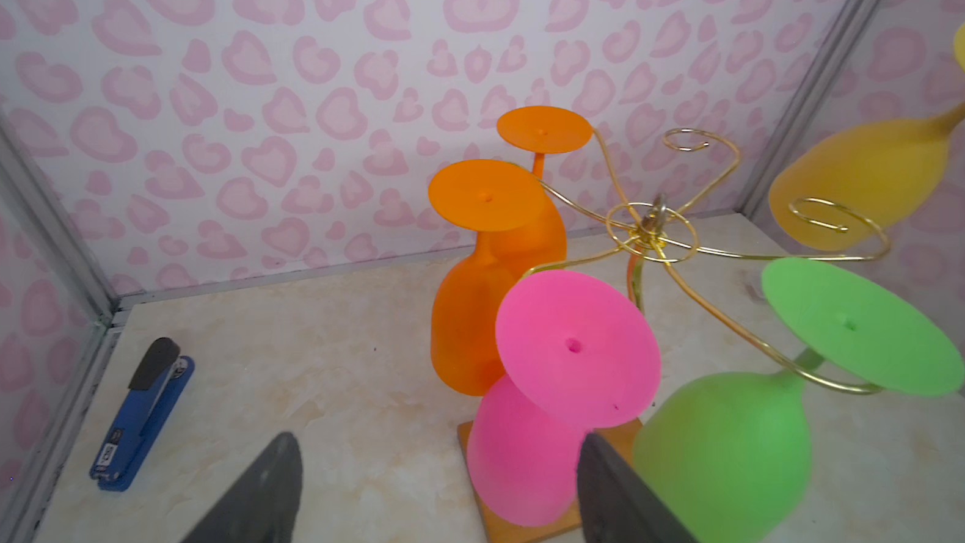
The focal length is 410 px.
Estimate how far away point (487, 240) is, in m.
0.289
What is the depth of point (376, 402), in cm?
51.9
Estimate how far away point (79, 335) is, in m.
0.612
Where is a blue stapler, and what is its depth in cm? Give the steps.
Position in the image: (162, 373)
Edge pixels: (122, 406), (161, 428)
Size in the image = sqrt((161 - 122)^2 + (428 - 406)^2) = 45 px
Real size: about 5.1 cm
Distance from the camera = focal length * real size / size in the image = 410 * 5.1 / 45 = 46.5 cm
